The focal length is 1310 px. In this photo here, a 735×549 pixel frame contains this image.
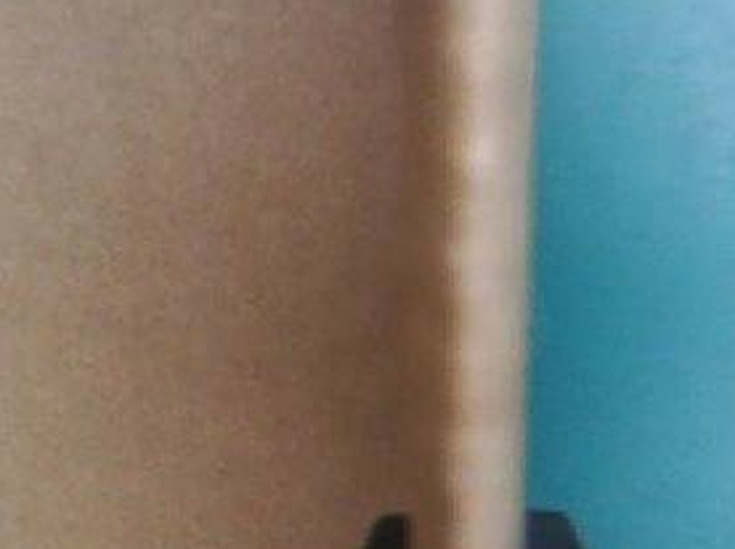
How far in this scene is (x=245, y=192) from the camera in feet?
0.619

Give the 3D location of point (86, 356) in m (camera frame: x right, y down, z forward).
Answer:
(-0.042, 0.012, 0.199)

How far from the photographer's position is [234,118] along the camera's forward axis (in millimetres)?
186

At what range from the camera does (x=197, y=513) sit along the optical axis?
203mm

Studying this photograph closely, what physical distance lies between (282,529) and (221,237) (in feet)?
0.152

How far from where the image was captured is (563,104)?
0.628 feet

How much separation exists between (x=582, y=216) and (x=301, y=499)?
0.198 feet

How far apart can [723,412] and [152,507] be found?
0.291 feet

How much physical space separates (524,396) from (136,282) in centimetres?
6.1

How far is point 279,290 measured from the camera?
0.192 meters

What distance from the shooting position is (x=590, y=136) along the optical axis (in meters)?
0.192

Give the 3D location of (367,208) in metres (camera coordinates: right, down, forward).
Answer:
(0.000, -0.009, 0.187)

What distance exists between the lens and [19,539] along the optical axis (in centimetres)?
20.8

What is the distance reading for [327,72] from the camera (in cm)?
18.3

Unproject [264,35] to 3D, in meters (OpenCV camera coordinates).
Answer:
(-0.014, -0.033, 0.183)

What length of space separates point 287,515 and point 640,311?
62 millimetres

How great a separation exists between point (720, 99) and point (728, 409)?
4.8cm

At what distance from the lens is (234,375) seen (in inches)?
7.73
